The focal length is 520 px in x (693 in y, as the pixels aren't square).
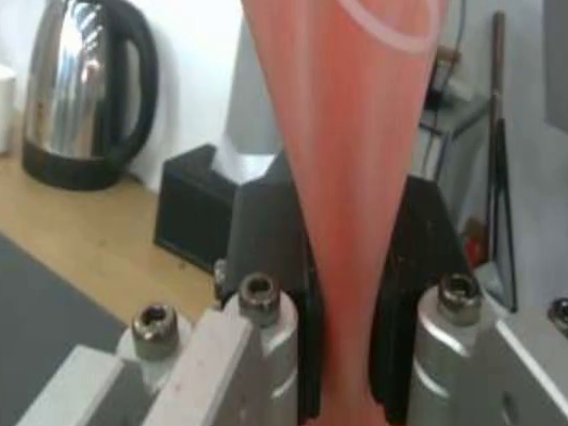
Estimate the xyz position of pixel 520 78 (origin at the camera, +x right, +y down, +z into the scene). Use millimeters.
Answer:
(1262, -537, 2698)

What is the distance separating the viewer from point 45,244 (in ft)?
2.194

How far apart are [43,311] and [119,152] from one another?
0.301 meters

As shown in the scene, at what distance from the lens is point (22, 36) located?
3.270 feet

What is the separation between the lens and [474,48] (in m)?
2.638

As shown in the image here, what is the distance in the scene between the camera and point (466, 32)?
8.643 ft

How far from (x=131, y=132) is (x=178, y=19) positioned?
16.1 centimetres

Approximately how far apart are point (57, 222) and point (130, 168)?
0.213m

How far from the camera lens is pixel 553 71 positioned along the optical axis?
5.982ft

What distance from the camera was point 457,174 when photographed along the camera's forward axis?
7.043ft

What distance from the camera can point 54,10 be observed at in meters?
0.751

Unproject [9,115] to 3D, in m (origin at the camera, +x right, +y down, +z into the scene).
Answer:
(-0.440, -0.117, 0.819)

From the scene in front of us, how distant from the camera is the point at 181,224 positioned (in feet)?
2.444

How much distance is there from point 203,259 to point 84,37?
304mm

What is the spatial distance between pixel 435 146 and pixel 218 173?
1.157 metres

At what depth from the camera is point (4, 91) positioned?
0.801 meters

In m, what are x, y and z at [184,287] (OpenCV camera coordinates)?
(-0.129, 0.073, 0.684)
